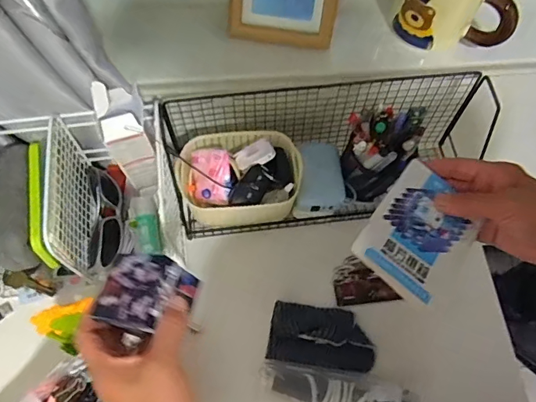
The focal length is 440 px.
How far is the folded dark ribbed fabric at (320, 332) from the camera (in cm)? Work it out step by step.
Edges: (269, 331), (375, 347)
Actual size ≈ 13.4 cm
Size in the image = √((375 − 269)² + (347 − 331)²) = 107 px
Depth = focal length × actual size / size in the image = 440 × 13.4 / 107 = 55.1 cm
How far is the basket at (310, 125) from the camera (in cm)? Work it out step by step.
Edges: (167, 165), (495, 127)
Actual size ≈ 43.5 cm
Size in the image = √((495 − 167)² + (165 − 127)²) = 330 px
Depth = focal length × actual size / size in the image = 440 × 43.5 / 330 = 58.0 cm
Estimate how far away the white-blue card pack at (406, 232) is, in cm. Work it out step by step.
Edges: (450, 184), (377, 275)
Actual size ≈ 9.8 cm
Size in the image = √((450 − 377)² + (275 − 184)²) = 117 px
Depth = focal length × actual size / size in the image = 440 × 9.8 / 117 = 36.9 cm
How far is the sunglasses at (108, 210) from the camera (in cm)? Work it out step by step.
Edges: (109, 164), (105, 267)
Actual size ≈ 13.9 cm
Size in the image = √((109 − 105)² + (267 − 164)²) = 103 px
Depth = focal length × actual size / size in the image = 440 × 13.9 / 103 = 59.4 cm
